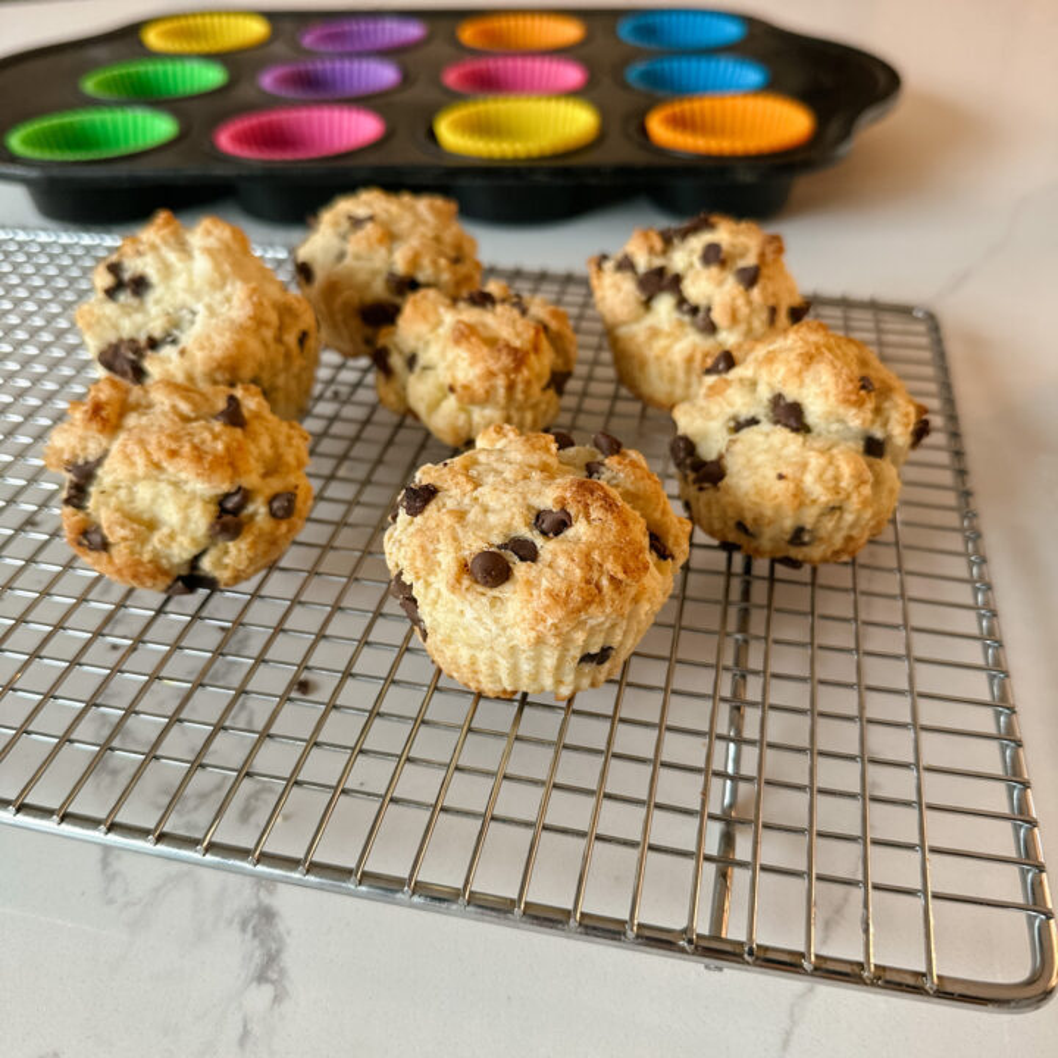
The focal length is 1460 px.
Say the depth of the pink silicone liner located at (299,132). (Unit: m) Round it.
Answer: About 0.58m from the camera.
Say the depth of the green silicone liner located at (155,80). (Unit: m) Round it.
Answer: About 0.62m from the camera.
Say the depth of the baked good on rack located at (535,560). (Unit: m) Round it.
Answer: About 0.37m from the camera.
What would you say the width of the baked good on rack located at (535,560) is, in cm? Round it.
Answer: I'd put it at 7cm.
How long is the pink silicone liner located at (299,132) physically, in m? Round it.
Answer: Estimated 0.07m.
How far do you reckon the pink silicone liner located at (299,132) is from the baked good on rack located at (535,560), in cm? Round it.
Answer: ~28cm
